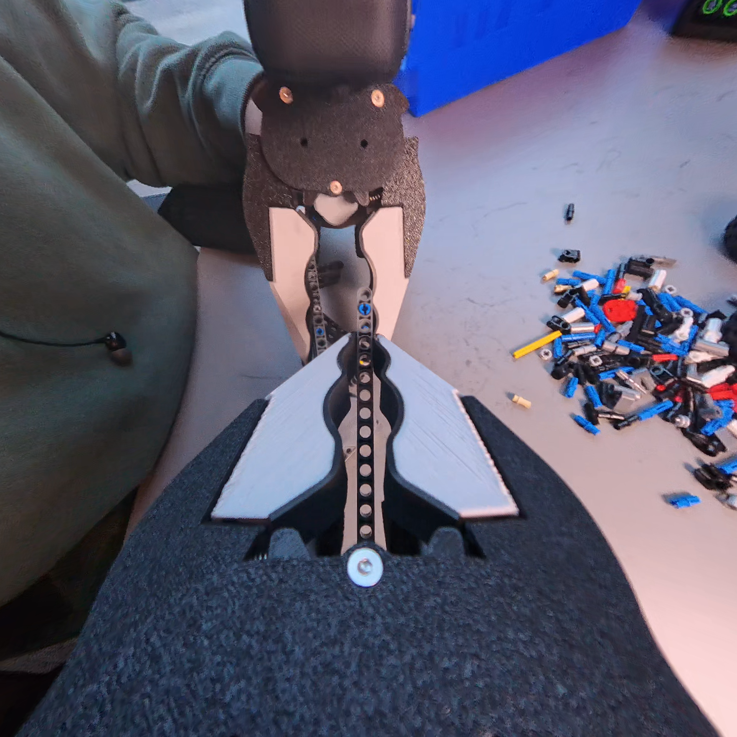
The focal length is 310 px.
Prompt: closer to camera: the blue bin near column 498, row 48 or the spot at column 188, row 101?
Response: The spot at column 188, row 101 is closest.

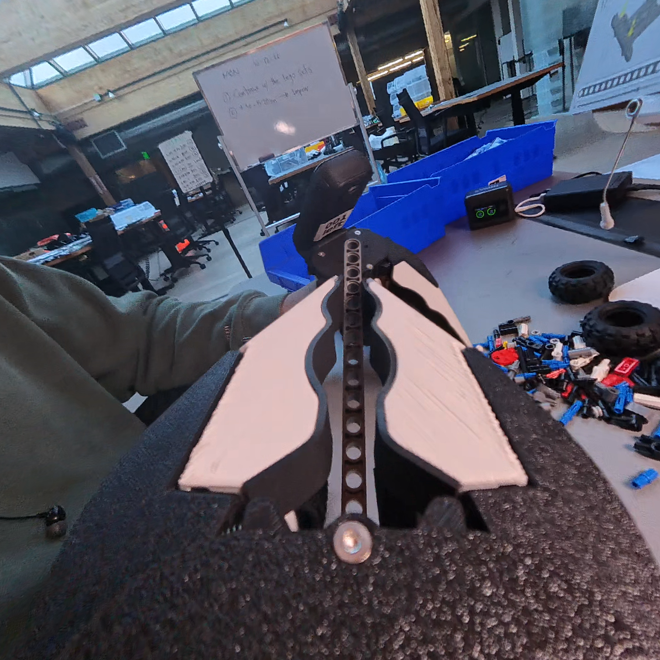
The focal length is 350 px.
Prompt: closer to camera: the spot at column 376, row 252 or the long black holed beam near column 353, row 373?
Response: The long black holed beam near column 353, row 373 is closest.

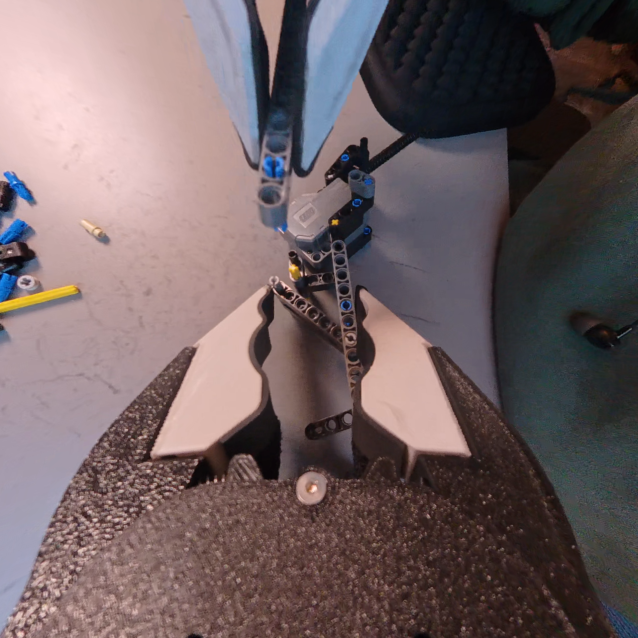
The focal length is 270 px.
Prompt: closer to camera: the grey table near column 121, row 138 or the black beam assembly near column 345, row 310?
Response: The black beam assembly is closest.

